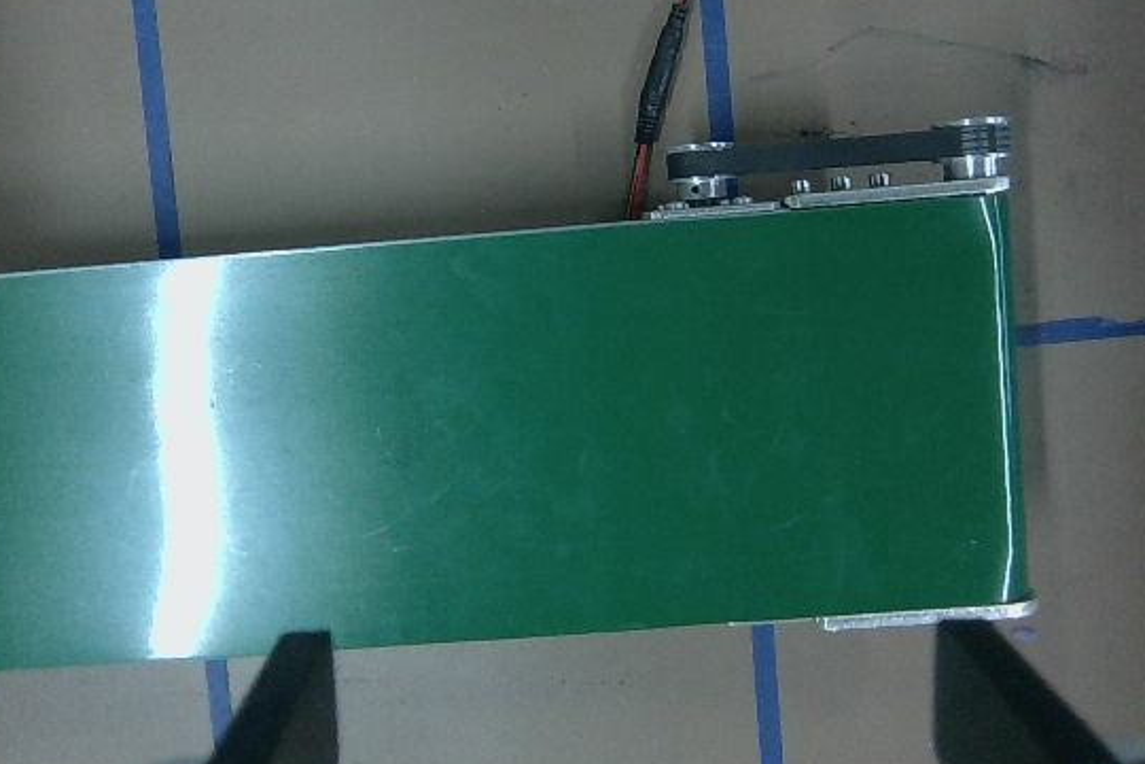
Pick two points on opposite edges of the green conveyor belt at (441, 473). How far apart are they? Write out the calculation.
Physical span ~ 15.1 cm
Opposite edges: (427, 243), (452, 641)
Apparent span = sqrt((452 - 427)**2 + (641 - 243)**2) = 399 px
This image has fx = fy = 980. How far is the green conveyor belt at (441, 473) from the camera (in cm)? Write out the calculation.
Distance = focal length * physical span / apparent span = 980 * 15.1 / 399 = 37.1 cm
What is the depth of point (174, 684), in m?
0.44
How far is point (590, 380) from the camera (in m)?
0.36
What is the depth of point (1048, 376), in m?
0.42
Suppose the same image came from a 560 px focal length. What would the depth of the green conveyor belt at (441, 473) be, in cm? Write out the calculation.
Distance = focal length * physical span / apparent span = 560 * 15.1 / 399 = 21.2 cm
